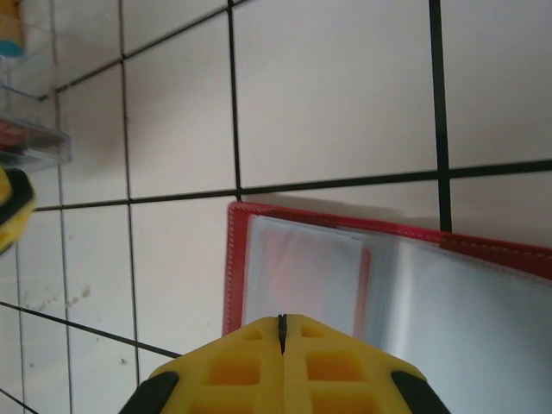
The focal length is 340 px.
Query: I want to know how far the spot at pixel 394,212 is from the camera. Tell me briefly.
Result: The camera is 138 mm from the spot at pixel 394,212.
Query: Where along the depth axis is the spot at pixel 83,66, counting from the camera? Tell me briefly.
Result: Roughly 267 mm from the viewpoint.
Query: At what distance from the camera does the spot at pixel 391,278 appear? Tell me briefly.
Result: Around 139 mm.
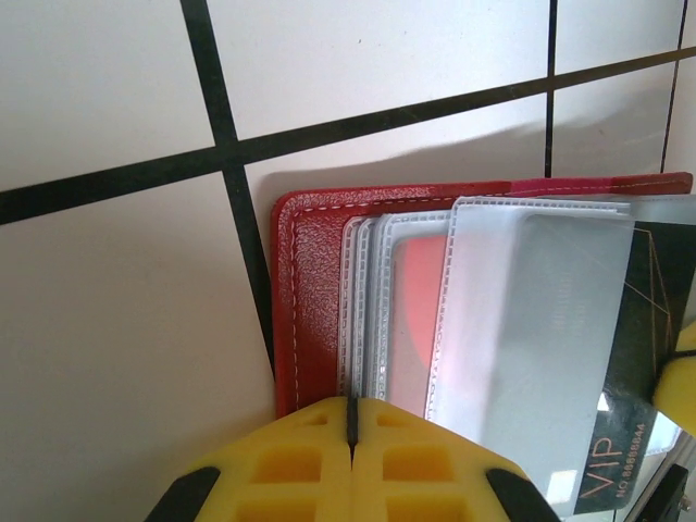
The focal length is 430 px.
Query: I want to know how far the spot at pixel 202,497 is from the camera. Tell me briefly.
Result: The camera is 57 mm from the spot at pixel 202,497.
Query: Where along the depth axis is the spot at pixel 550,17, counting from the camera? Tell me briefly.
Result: Roughly 116 mm from the viewpoint.
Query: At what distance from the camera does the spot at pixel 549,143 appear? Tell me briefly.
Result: Around 129 mm.
